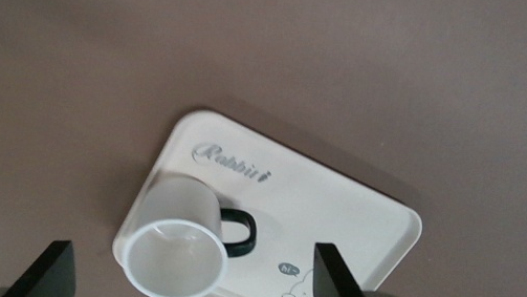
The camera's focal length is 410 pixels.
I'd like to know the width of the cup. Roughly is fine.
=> The cup is roughly 4 in across.
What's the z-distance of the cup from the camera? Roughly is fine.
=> The cup sits 17 in from the camera.
